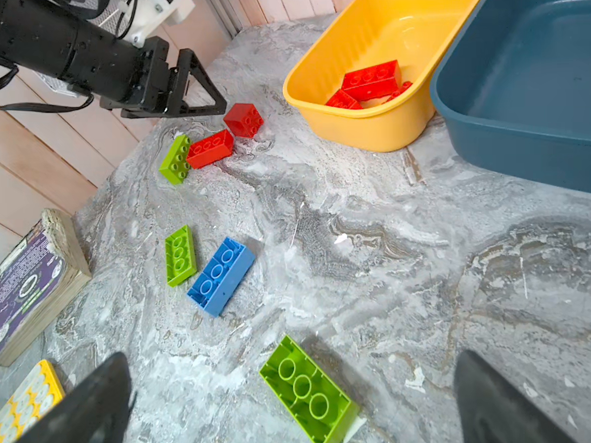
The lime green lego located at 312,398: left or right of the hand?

Right

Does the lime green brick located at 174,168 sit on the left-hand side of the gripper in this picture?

Yep

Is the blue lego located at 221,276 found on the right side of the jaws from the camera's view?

Nope

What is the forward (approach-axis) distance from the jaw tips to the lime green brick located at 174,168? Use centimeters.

38.0 cm

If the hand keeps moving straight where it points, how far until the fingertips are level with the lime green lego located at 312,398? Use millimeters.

76 mm

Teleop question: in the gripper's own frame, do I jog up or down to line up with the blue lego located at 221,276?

Down

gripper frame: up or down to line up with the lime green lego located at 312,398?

Down

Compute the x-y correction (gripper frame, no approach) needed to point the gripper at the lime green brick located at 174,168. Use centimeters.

17.7 cm left, 11.9 cm down

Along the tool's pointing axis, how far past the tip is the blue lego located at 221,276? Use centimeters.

18.9 cm

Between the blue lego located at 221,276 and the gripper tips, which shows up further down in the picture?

The gripper tips

